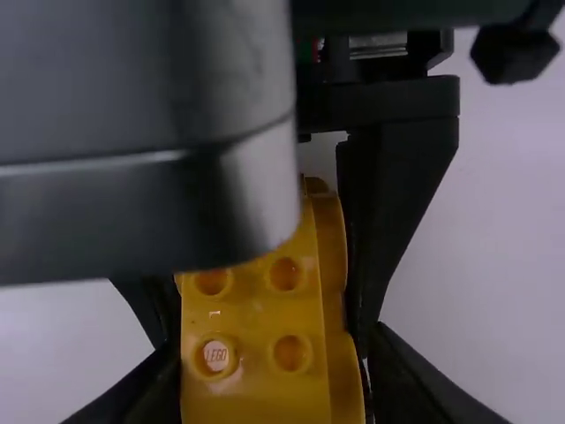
So how far away from us is the surface at (465, 261) in this picture? Answer: 13.8 cm.
Is it the case that the surface at (388, 147) lies farther from the camera than the surface at (507, 326)? Answer yes or no. Answer: No.
Which of these is closer to the viewer: the surface at (132, 336) or the yellow block located at (252, 309)? Answer: The yellow block located at (252, 309).
between the surface at (71, 333) and the surface at (433, 105) which is further from camera Answer: The surface at (71, 333).
